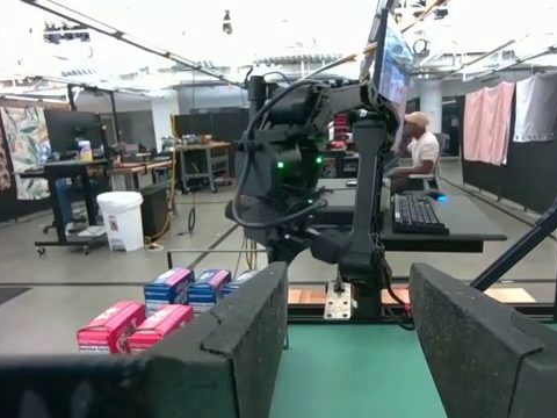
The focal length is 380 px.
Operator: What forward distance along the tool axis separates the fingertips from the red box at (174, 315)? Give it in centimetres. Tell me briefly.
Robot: Around 27.2 centimetres forward.
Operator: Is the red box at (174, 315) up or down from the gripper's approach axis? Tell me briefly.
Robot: It's down.
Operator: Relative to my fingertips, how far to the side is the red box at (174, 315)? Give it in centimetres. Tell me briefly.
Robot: Probably 17.5 centimetres left.
